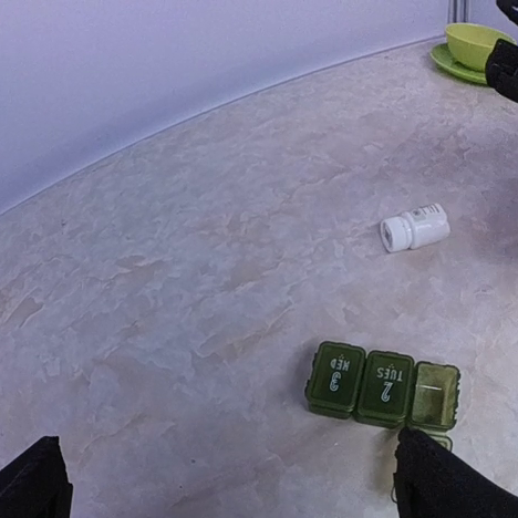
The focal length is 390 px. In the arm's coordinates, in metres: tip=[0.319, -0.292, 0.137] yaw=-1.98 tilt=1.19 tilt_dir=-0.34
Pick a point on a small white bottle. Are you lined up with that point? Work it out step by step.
Small white bottle: at (417, 227)
Where the gripper would land if lowered straight down: (274, 508)
Gap right in the image ≈ 0.130 m
Gap up in the image ≈ 0.181 m
Image right, in the arm's axes = (cos(yaw), sin(yaw)) = (cos(-1.98), sin(-1.98)) = (-0.398, -0.917)
Image up, in the arm's axes = (-sin(yaw), cos(yaw)) = (0.917, -0.398)
Move = gap right × image right + gap up × image up = 0.130 × (-0.398, -0.917) + 0.181 × (0.917, -0.398) = (0.114, -0.191) m
Target = tip + move = (0.319, -0.292) + (0.114, -0.191) = (0.433, -0.483) m
Distance to move = √(0.114² + (-0.191)²) = 0.222 m
Lined up (within 0.02 m)? 0.222 ≥ 0.02, so no
